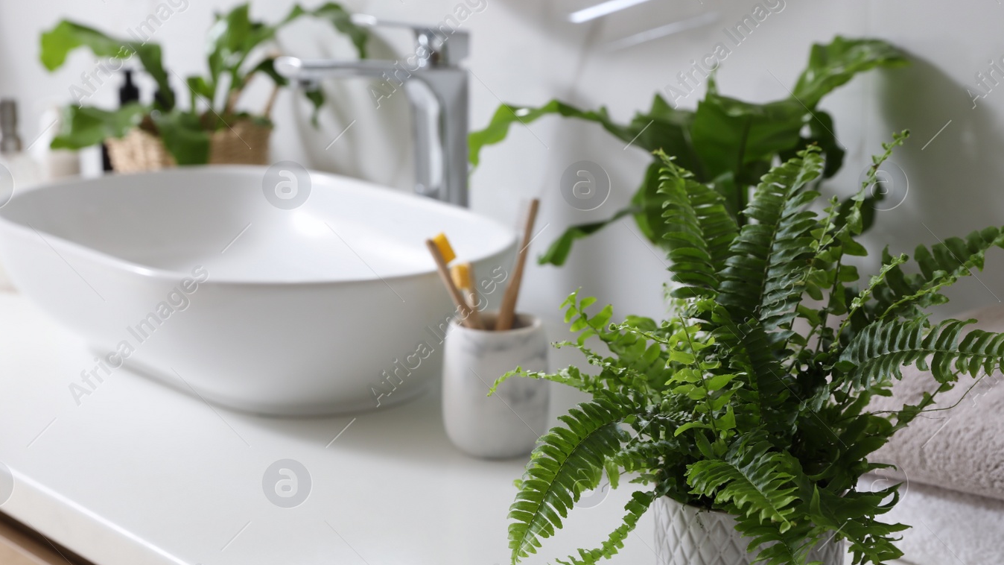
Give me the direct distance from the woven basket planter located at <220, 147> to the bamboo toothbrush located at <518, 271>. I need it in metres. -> 0.57 meters
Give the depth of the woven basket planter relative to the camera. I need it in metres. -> 1.72 meters
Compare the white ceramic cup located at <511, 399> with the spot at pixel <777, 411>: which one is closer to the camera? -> The spot at pixel <777, 411>
